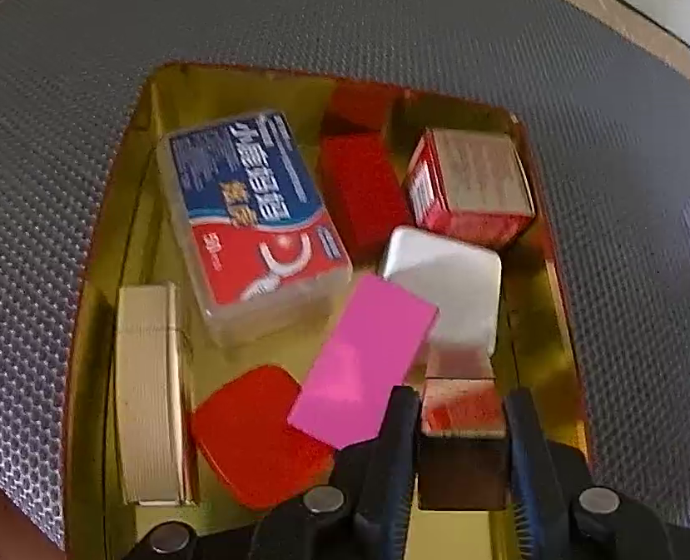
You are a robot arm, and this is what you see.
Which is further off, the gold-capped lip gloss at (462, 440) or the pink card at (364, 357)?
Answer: The pink card is the more distant one.
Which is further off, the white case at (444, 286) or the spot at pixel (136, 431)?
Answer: The white case at (444, 286) is the more distant one.
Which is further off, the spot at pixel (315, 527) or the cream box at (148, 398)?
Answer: The cream box at (148, 398) is the more distant one.
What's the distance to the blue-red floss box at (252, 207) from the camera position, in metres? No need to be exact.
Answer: 0.20 m, roughly.
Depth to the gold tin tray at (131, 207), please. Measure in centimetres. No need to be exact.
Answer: Roughly 20 cm.
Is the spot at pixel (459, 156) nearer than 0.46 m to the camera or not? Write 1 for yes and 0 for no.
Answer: 1
